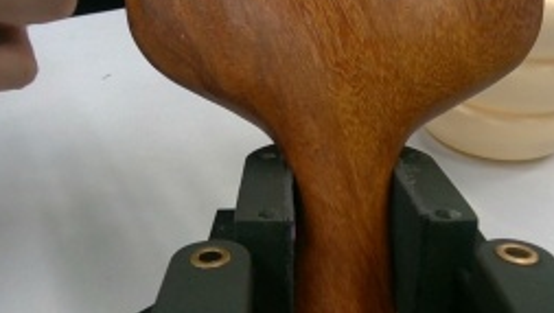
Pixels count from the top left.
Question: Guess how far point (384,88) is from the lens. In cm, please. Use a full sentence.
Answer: Along the camera's viewing axis, point (384,88) is 9.4 centimetres out.

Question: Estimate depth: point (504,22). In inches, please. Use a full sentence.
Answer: The z-distance from the camera to point (504,22) is 3.8 inches.

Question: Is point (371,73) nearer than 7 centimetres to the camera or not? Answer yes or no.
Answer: No

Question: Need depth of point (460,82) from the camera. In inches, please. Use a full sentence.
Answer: Point (460,82) is at a depth of 3.8 inches.

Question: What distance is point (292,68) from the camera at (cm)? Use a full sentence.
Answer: Point (292,68) has a depth from the camera of 9.5 centimetres.

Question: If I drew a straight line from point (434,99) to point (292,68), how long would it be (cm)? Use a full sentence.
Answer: Point (434,99) and point (292,68) are 3.0 centimetres apart.

